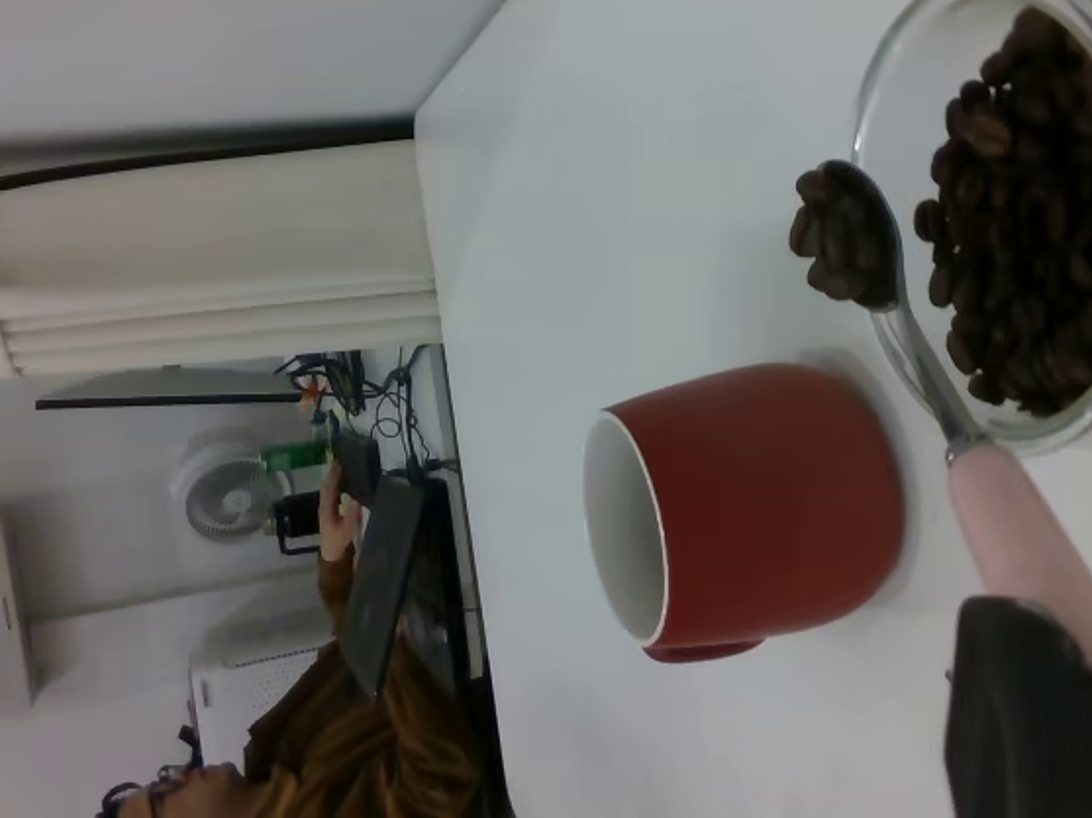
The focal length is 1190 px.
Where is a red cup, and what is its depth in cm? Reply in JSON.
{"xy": [742, 489], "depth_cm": 36.6}
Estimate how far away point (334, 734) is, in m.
1.92
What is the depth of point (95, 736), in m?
2.91
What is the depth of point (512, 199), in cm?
75.6
